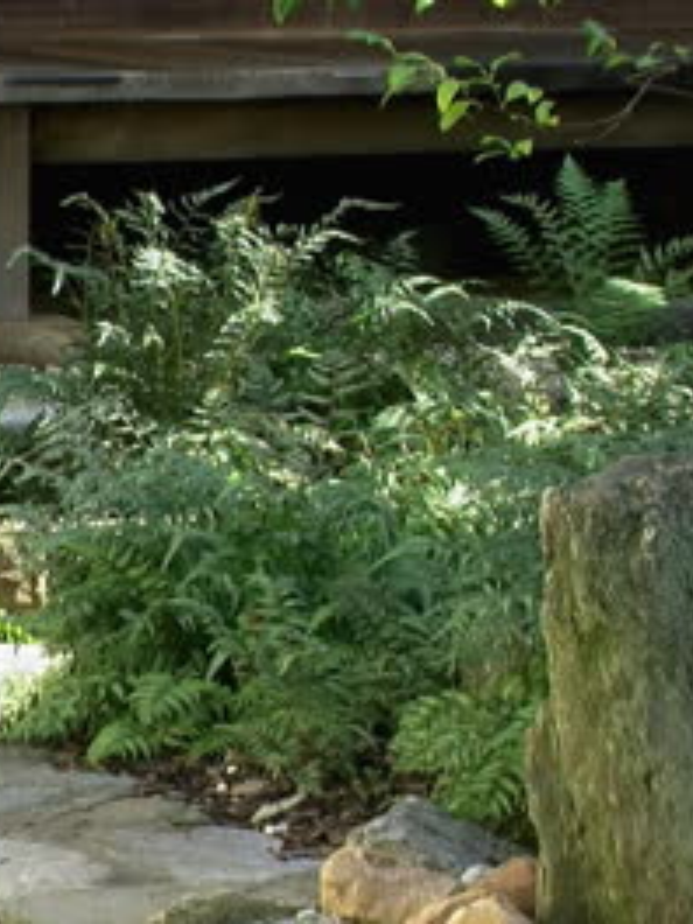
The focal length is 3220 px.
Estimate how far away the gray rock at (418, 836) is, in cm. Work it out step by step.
Edges: (360, 824), (513, 852)
Real size ≈ 23.9 cm
Size in pixels = sqrt((513 - 360)^2 + (852 - 824)^2) = 156 px
Depth = focal length * real size / size in pixels = 3220 * 23.9 / 156 = 493.3 cm
